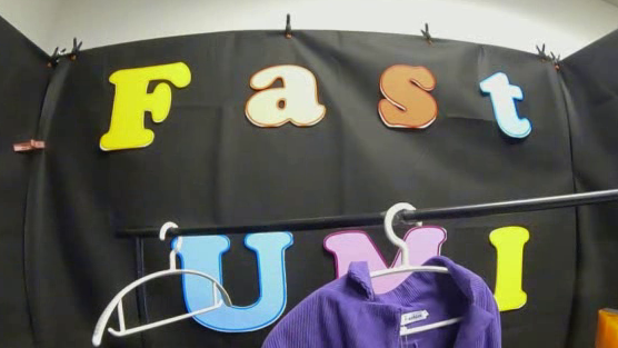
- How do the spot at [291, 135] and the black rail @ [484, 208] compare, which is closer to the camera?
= black rail @ [484, 208]
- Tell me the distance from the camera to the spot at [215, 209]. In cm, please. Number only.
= 96.4
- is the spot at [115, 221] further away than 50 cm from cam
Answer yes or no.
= Yes
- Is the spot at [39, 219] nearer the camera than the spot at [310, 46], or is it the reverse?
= spot at [39, 219]
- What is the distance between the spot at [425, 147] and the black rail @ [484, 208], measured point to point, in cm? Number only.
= 66.5
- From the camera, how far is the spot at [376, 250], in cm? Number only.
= 93.3
